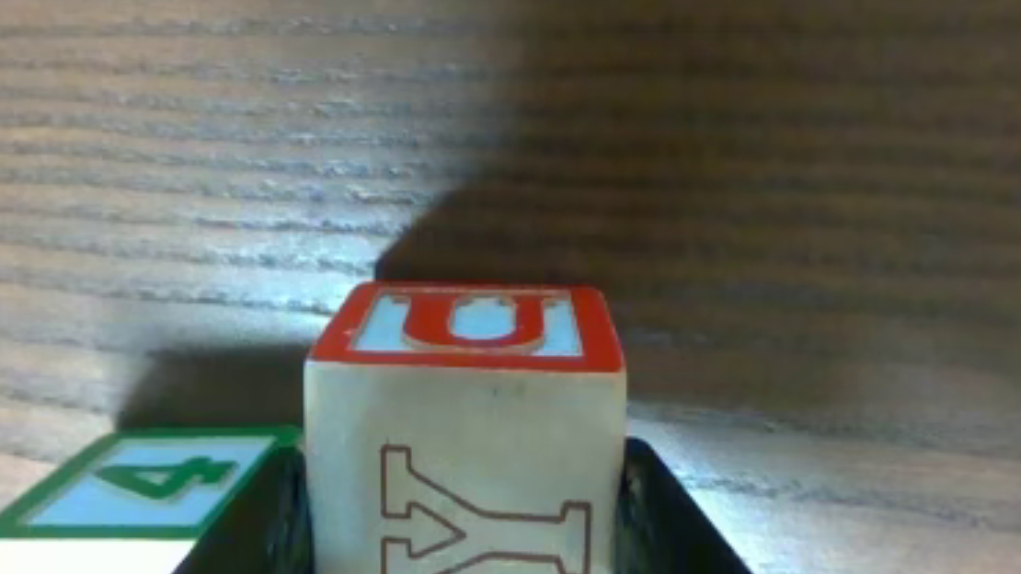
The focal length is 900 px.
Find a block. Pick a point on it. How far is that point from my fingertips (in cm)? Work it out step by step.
Where the fingertips would meet: at (445, 526), depth: about 9.5 cm
Block: at (464, 384), depth: about 8.5 cm
Forward = object depth - fingertip depth = 8.5 - 9.5 = -1.0 cm
Right of the fingertips: about 0.2 cm
Down from the fingertips: about -1.7 cm
Straight-line distance = sqrt(forward^2 + right^2 + down^2) = sqrt((-1.0)^2 + 0.2^2 + (-1.7)^2) = 2.0 cm
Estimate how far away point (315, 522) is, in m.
0.087
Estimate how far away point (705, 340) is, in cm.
10.7
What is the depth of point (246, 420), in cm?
12.1
